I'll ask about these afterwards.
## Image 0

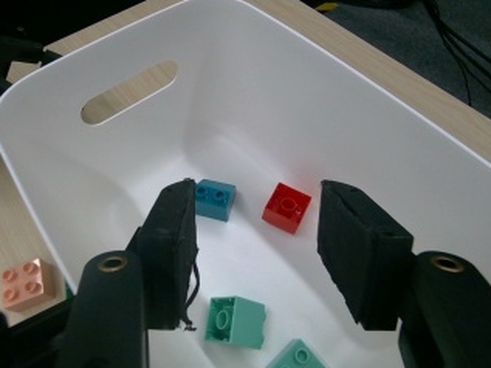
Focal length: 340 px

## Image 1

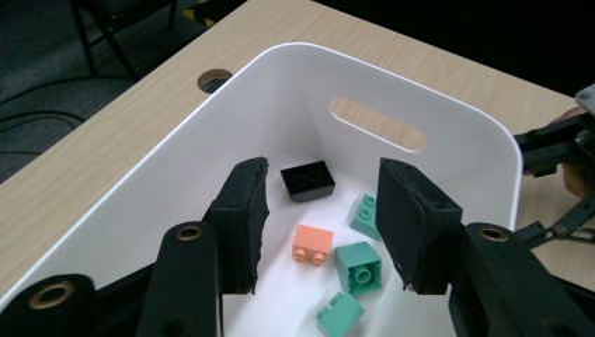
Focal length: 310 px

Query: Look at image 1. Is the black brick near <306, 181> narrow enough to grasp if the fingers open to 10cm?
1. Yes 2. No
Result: 1. Yes
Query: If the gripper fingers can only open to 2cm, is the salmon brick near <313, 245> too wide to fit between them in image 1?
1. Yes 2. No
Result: 1. Yes
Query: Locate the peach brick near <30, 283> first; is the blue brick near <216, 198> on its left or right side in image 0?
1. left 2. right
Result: 2. right
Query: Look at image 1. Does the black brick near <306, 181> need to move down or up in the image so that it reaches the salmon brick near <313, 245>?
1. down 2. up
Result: 1. down
